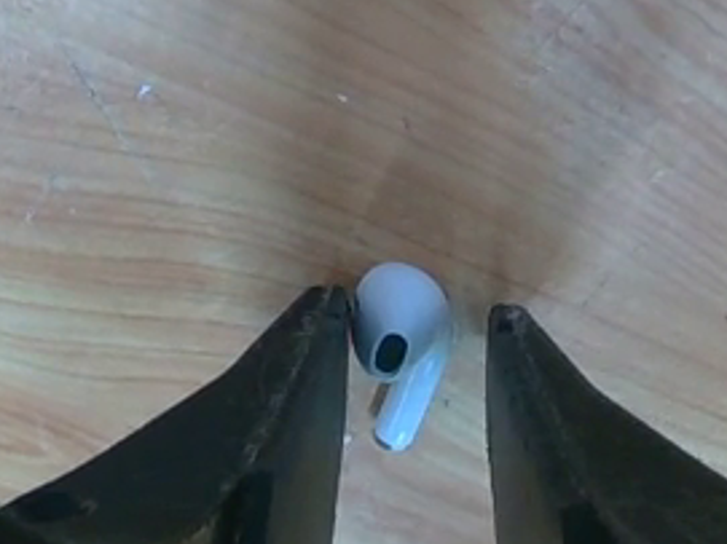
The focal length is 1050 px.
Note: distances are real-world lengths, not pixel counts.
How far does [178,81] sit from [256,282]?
31mm

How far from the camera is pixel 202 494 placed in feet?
0.266

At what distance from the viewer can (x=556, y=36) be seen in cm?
13.1

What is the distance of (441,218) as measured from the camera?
145mm

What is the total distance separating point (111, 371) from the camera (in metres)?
0.157

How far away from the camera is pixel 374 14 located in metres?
0.130

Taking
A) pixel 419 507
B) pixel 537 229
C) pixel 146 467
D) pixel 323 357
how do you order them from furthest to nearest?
pixel 419 507
pixel 537 229
pixel 323 357
pixel 146 467

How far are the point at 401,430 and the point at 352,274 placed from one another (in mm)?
26

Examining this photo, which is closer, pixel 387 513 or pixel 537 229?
pixel 537 229

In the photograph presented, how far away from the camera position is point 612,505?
78mm

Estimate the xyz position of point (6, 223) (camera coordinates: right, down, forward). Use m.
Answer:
(-0.048, -0.007, 0.145)

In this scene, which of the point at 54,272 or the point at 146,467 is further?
the point at 54,272

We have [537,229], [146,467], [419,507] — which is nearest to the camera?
[146,467]

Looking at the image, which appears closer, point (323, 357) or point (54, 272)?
point (323, 357)

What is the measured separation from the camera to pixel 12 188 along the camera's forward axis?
0.466ft

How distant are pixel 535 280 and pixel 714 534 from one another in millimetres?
80

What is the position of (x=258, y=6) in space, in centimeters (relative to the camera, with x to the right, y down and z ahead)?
(-1.3, -3.3, 12.9)

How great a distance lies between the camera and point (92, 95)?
0.443ft

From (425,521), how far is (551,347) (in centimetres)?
6.2

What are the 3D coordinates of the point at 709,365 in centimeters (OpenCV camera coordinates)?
(5.3, 1.4, 15.8)

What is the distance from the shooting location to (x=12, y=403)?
0.526 feet

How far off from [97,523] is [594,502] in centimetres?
3.5
